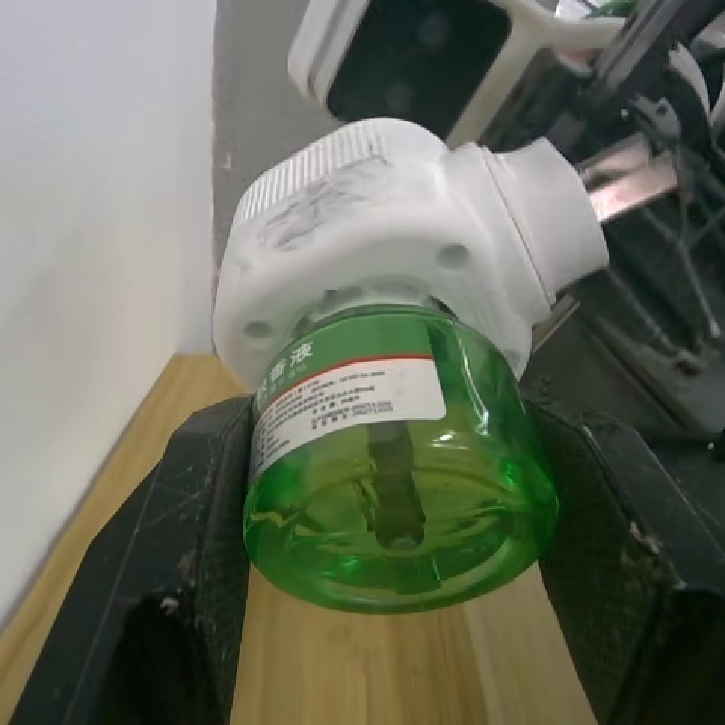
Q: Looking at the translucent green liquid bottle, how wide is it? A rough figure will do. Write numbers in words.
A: thirty-six millimetres
